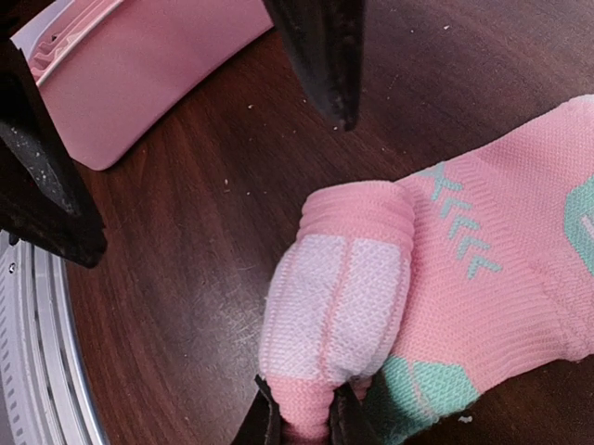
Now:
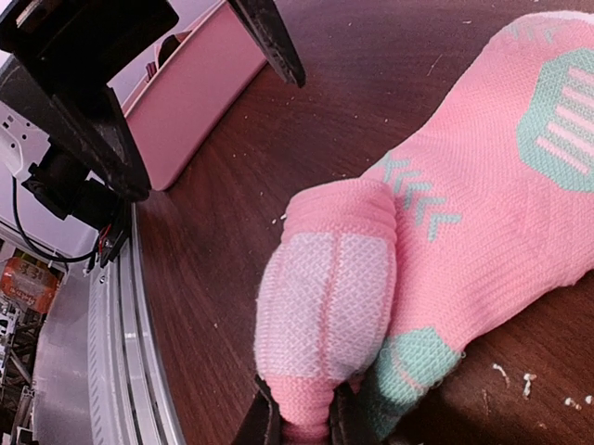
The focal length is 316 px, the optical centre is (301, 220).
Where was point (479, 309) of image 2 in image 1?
moved
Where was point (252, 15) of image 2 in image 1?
moved
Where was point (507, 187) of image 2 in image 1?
moved
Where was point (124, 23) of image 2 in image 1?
out of view
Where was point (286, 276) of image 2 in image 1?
moved
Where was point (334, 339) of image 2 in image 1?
moved
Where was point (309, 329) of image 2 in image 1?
moved
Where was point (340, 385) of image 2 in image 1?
on the gripper
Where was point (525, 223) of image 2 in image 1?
moved
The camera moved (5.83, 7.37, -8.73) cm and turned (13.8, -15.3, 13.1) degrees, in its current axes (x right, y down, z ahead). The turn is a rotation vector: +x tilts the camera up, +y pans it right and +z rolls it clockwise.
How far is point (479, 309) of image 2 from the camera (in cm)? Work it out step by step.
Match in image 1: it moved, so can't triangulate
Depth by eye ≈ 7.0 cm
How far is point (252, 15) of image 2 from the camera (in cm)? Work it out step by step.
Match in image 1: it moved, so can't triangulate
Depth by eye ≈ 8.5 cm
